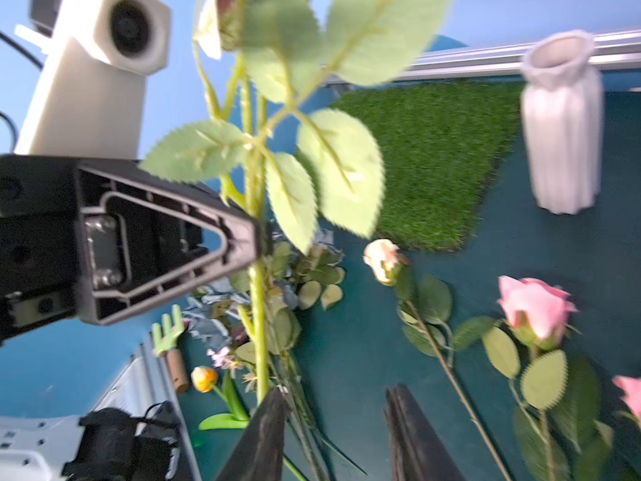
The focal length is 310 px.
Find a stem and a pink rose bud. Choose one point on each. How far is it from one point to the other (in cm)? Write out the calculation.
Stem: pixel (474, 418), depth ≈ 29.8 cm
Pink rose bud: pixel (538, 308), depth ≈ 28.9 cm
Difference in the image plane ≈ 11.6 cm
Depth difference = 29.8 − 28.9 = 0.9 cm
Straight-line distance = √(difference in the image plane² + depth difference²) = √(11.6² + 0.9²) = 11.6 cm
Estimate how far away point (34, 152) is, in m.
0.122
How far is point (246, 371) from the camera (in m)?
0.488
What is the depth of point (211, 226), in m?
0.116
